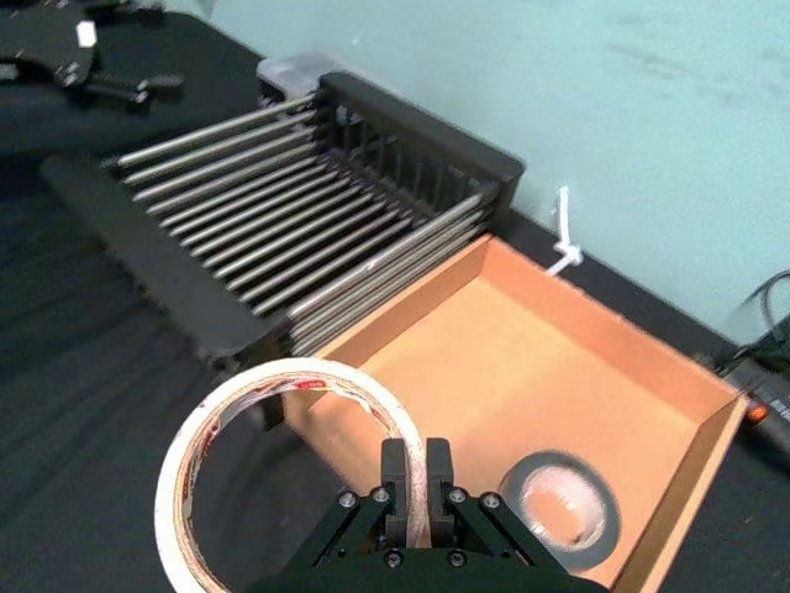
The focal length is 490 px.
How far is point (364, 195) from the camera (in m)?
0.446
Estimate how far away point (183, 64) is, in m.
0.636
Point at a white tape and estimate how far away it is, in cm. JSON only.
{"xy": [275, 377], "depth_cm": 19.0}
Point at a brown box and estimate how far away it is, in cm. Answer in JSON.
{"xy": [506, 363], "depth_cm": 34.6}
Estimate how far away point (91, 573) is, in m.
0.234
